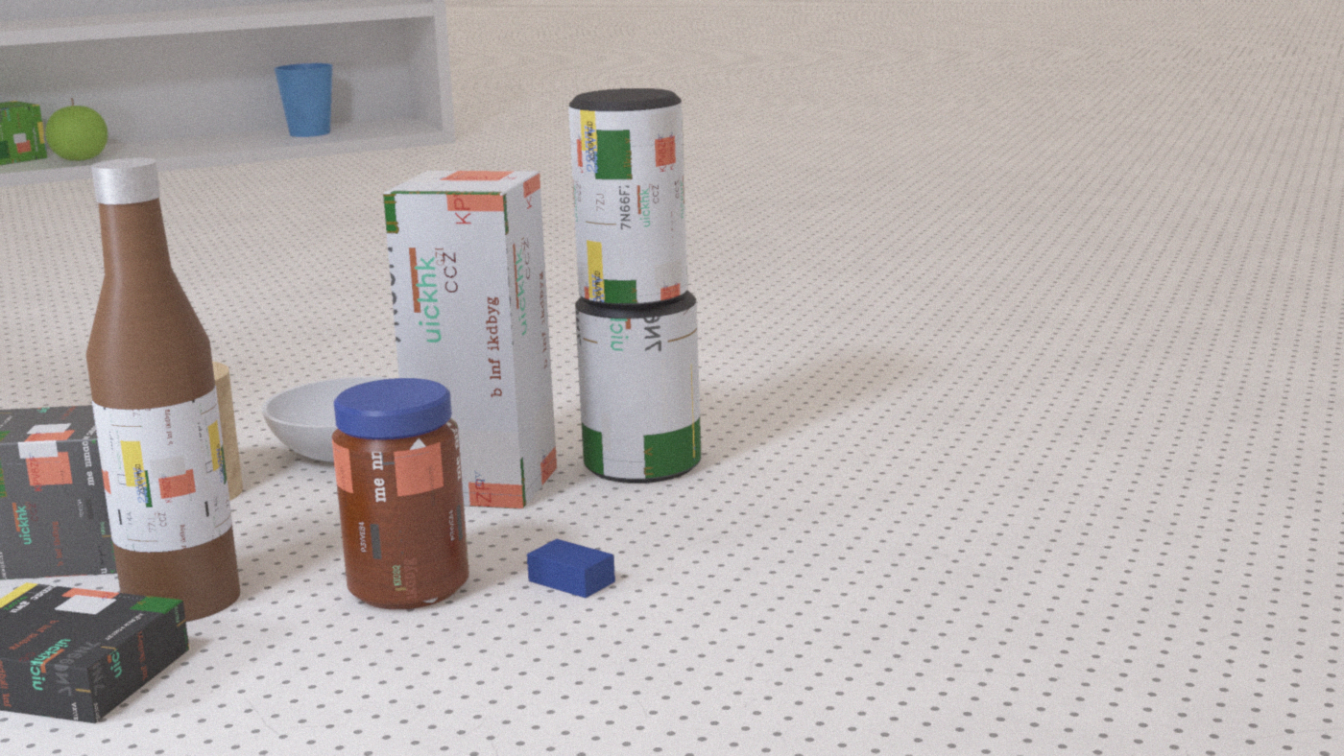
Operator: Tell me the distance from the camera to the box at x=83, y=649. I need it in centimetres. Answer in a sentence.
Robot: The scene depth at the box at x=83, y=649 is 76.4 cm.
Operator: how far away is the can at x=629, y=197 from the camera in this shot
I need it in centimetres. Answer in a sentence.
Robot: The estimated depth of the can at x=629, y=197 from the camera is 96.1 cm.
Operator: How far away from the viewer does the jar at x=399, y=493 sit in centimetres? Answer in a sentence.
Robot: The distance between the lens and the jar at x=399, y=493 is 83.3 cm.
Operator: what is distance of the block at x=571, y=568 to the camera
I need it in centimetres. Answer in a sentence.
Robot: The block at x=571, y=568 is at a depth of 86.3 cm.
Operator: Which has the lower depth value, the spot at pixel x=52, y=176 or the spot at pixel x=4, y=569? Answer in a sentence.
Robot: Measured from the camera, the closer of the spot at pixel x=52, y=176 and the spot at pixel x=4, y=569 is the spot at pixel x=4, y=569.
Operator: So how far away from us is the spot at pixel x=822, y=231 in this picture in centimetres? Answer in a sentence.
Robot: The spot at pixel x=822, y=231 is at a depth of 167.7 cm.
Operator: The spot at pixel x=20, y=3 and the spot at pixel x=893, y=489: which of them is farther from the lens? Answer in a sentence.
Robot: Of the spot at pixel x=20, y=3 and the spot at pixel x=893, y=489, the one farther from the camera is the spot at pixel x=20, y=3.
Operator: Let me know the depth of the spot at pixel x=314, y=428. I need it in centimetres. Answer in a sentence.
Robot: Measured from the camera, the spot at pixel x=314, y=428 is 103.7 cm away.
